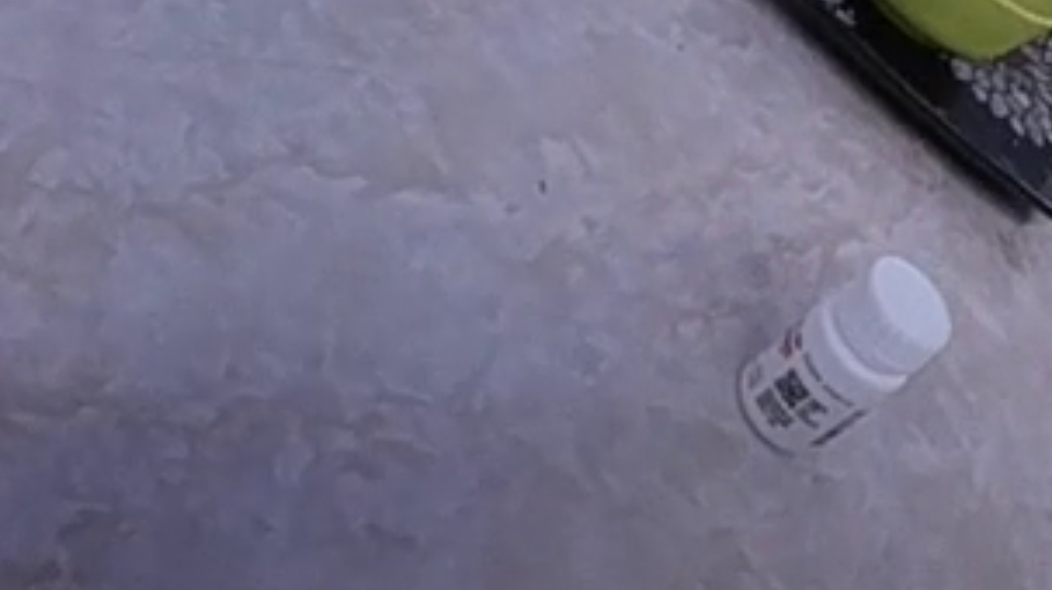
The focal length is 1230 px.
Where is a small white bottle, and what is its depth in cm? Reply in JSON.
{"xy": [876, 331], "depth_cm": 30.7}
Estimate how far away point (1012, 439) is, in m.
0.40
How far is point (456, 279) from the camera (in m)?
0.32
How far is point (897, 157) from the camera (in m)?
0.47
